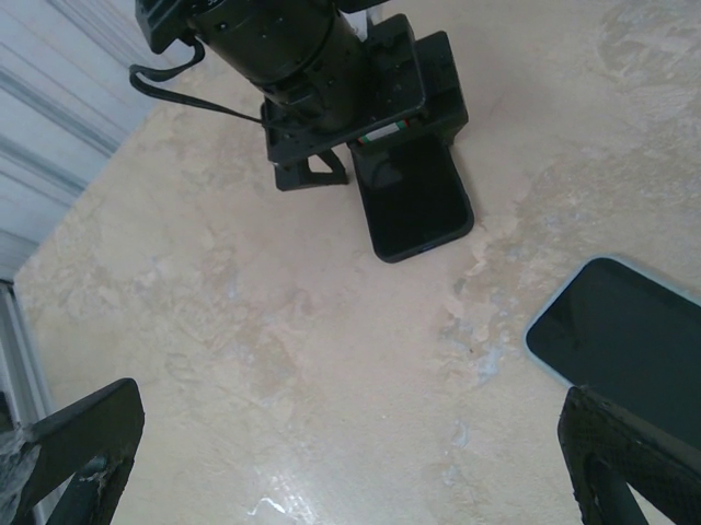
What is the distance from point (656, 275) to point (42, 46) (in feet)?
2.186

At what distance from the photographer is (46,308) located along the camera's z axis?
50.3 cm

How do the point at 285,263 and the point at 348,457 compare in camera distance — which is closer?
the point at 348,457

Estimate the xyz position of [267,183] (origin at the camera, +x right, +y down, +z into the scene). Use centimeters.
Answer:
(-7.5, -7.2, 40.6)

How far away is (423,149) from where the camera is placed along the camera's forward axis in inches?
12.95

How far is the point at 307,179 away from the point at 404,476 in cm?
19.8

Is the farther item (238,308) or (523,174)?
(238,308)

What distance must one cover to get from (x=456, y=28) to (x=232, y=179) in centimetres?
25.0

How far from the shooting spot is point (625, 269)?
0.235 metres

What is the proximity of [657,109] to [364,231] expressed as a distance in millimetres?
206

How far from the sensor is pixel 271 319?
34.3 cm

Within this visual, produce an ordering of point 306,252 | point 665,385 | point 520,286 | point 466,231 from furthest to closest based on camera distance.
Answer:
point 306,252, point 466,231, point 520,286, point 665,385

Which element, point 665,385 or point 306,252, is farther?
point 306,252

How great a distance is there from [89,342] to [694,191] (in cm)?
51.9

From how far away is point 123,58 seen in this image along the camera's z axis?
577 millimetres

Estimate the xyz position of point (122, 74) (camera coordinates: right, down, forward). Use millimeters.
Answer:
(-310, -254, 587)

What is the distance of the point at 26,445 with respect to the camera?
63mm

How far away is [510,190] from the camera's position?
0.957 feet

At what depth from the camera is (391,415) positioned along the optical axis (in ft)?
0.888

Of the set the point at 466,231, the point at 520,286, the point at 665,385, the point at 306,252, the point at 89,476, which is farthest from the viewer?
the point at 306,252

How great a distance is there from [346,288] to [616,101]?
22.2cm

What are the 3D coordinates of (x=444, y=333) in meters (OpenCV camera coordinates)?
(0.061, 0.047, 0.276)

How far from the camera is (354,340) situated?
0.992 feet
